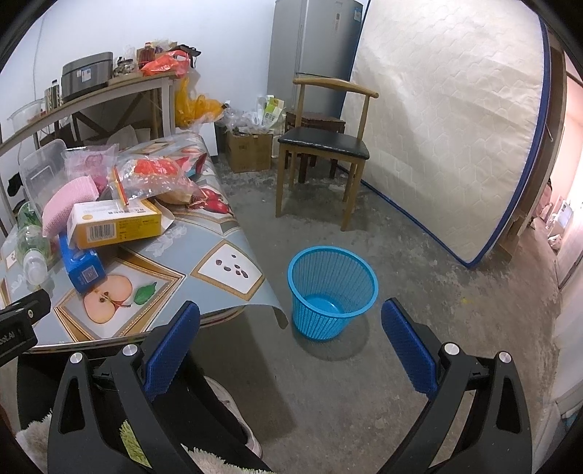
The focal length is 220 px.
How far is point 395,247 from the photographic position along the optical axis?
106.0 centimetres

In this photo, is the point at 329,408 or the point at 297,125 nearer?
the point at 329,408

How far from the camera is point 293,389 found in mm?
528

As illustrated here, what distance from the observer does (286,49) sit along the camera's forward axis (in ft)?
4.551

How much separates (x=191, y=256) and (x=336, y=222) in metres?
1.015

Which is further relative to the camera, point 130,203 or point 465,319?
point 465,319

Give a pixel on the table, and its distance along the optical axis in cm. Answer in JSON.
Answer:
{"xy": [218, 233], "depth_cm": 26.5}

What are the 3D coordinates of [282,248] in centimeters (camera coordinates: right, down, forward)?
(-3.0, 3.3, 97.8)

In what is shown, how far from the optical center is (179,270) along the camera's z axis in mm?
212

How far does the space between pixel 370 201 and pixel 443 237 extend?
53.7 cm

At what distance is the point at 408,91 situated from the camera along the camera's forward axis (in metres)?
1.039

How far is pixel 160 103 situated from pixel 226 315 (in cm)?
168.5

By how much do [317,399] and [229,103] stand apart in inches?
89.54

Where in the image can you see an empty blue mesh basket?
(331,291)

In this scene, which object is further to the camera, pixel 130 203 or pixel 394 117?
pixel 394 117

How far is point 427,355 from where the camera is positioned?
0.204 ft

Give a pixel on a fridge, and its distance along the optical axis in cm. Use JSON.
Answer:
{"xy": [313, 50], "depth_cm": 127.4}

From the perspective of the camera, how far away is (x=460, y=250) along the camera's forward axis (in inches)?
40.02

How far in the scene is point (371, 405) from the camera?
489 mm

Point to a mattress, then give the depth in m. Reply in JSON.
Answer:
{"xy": [452, 138], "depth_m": 0.900}

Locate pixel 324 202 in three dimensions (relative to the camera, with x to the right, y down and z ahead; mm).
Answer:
(214, -229, 1316)
